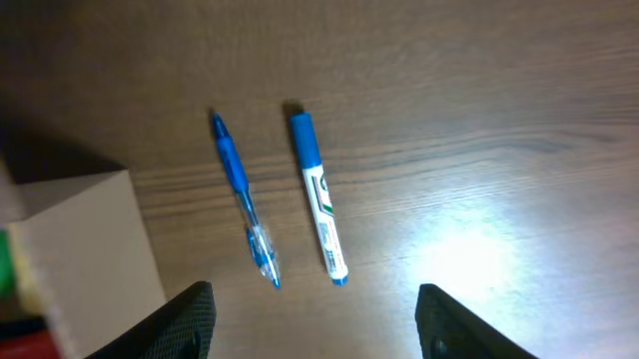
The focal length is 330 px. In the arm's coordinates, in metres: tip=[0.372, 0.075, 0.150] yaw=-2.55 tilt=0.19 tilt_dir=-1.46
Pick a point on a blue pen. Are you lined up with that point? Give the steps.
Blue pen: pixel (263, 252)
Spot straight below the gripper: (299, 174)
Offset right in the image ~ -0.029 m
Offset up in the image ~ -0.063 m
Image right, in the arm's axes = (cos(yaw), sin(yaw)) = (cos(-2.55), sin(-2.55)) = (-0.830, -0.558)
Image up, in the arm's axes = (-sin(yaw), cos(yaw)) = (0.558, -0.830)
Move = offset right * image right + offset up * image up = -0.029 * (-0.830, -0.558) + (-0.063) * (0.558, -0.830) = (-0.011, 0.068) m
New position = tip + move = (0.372, 0.075) + (-0.011, 0.068) = (0.361, 0.143) m
Length of the move = sqrt((-0.011)**2 + 0.068**2) = 0.069 m
Lined up (within 0.02 m)? 0.069 >= 0.02, so no
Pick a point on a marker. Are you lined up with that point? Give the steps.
Marker: pixel (305, 139)
Spot straight below the gripper: (299, 174)
Offset right in the image ~ 0.003 m
Offset up in the image ~ 0.027 m
Image right, in the arm's axes = (cos(yaw), sin(yaw)) = (cos(-2.55), sin(-2.55)) = (-0.830, -0.558)
Image up, in the arm's axes = (-sin(yaw), cos(yaw)) = (0.558, -0.830)
Move = offset right * image right + offset up * image up = 0.003 * (-0.830, -0.558) + 0.027 * (0.558, -0.830) = (0.013, -0.024) m
New position = tip + move = (0.372, 0.075) + (0.013, -0.024) = (0.385, 0.051) m
Length of the move = sqrt(0.013**2 + (-0.024)**2) = 0.027 m
Lined up (within 0.02 m)? 0.027 >= 0.02, so no
